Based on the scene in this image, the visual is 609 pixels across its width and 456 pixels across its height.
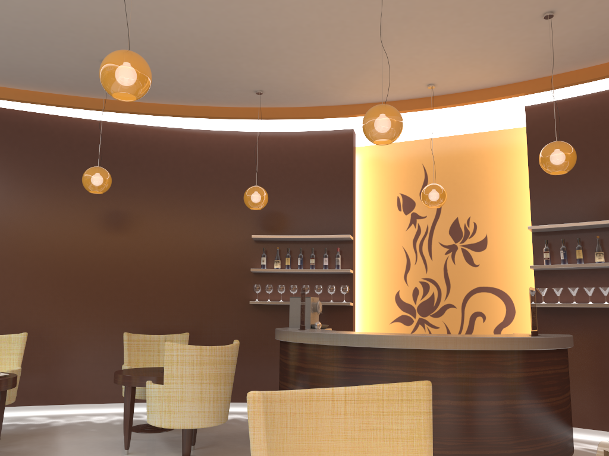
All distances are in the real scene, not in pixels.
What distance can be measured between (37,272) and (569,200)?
646cm

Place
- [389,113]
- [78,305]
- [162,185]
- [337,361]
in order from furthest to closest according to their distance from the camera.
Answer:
[162,185]
[78,305]
[337,361]
[389,113]

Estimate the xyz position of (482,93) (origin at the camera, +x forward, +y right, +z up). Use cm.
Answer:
(641, 217, 164)

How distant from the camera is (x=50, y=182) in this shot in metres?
6.82

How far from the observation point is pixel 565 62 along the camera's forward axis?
225 inches

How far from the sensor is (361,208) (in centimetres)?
790

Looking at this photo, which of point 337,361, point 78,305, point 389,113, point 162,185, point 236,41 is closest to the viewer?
point 389,113

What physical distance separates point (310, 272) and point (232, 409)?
2077 millimetres

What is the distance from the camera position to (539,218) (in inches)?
242

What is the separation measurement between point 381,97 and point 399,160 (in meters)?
1.32

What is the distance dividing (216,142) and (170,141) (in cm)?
62

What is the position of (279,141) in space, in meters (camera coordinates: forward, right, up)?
(7.44, -0.35, 1.22)

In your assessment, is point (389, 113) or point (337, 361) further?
point (337, 361)

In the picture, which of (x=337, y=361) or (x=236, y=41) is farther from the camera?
(x=236, y=41)

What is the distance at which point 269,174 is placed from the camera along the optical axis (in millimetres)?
7372

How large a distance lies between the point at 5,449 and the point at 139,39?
411 centimetres

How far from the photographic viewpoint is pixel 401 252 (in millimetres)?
7546

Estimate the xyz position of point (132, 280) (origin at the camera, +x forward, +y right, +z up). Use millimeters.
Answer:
(6935, -2264, -692)

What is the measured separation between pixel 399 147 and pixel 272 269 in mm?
2676

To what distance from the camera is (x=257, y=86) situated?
6474 mm

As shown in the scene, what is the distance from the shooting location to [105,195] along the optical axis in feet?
23.0

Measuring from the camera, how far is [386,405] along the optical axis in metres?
1.92

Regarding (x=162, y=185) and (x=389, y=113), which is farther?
(x=162, y=185)
